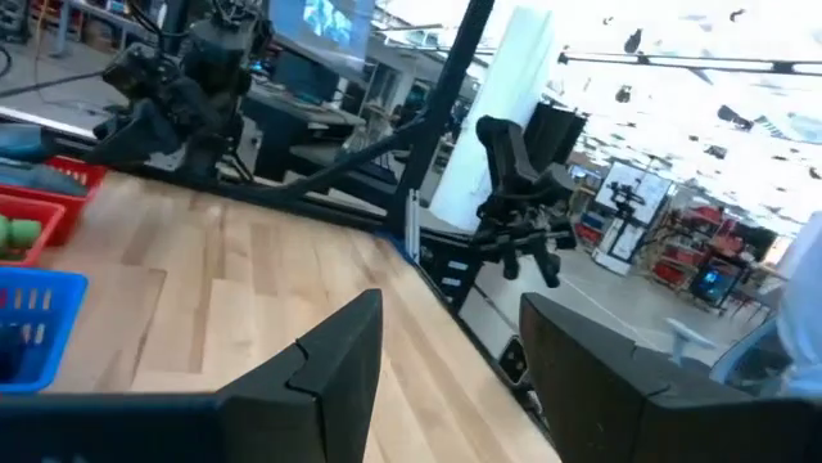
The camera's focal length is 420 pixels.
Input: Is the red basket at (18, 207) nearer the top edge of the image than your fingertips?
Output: yep
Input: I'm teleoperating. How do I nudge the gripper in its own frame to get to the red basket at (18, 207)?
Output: 338mm left / 39mm down / 229mm forward
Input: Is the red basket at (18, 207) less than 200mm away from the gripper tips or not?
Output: nope
